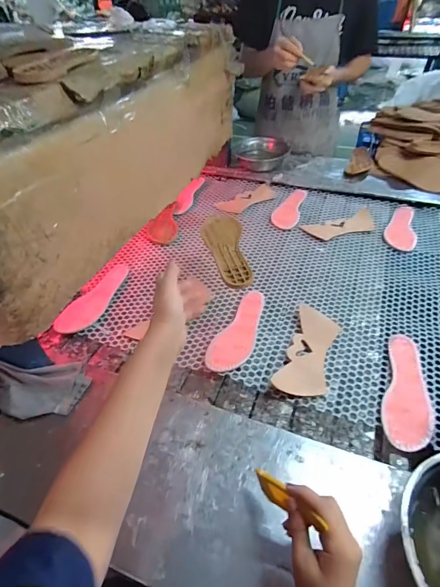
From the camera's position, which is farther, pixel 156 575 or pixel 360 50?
pixel 360 50

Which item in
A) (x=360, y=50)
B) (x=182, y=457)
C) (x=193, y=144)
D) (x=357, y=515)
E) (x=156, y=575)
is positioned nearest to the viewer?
(x=156, y=575)

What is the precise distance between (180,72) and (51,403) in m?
0.733

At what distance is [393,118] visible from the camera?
122.8 cm

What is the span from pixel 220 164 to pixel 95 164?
0.677 meters

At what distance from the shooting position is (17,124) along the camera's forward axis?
1.483ft

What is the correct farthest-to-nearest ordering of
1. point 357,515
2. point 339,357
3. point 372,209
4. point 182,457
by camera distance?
1. point 372,209
2. point 339,357
3. point 182,457
4. point 357,515

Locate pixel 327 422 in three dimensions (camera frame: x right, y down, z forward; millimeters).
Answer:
(176, 212, 566)

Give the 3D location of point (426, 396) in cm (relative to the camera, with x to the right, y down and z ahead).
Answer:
(35.5, 17.7, 59.4)

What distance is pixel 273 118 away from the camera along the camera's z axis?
123.3 cm

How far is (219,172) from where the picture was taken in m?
1.203

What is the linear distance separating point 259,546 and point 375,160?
1167 mm

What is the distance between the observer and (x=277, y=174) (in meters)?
1.181

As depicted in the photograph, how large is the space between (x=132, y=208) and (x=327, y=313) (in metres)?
0.470

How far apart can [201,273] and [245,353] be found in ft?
0.902

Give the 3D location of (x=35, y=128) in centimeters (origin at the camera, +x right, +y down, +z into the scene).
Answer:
(-25.3, -22.7, 47.3)

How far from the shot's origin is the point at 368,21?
1.121m

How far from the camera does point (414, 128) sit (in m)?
1.164

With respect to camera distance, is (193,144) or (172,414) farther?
(193,144)

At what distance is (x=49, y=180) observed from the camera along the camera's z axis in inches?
20.30

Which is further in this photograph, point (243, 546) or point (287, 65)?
point (287, 65)

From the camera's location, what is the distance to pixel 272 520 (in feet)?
1.443

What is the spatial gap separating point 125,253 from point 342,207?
0.662 m
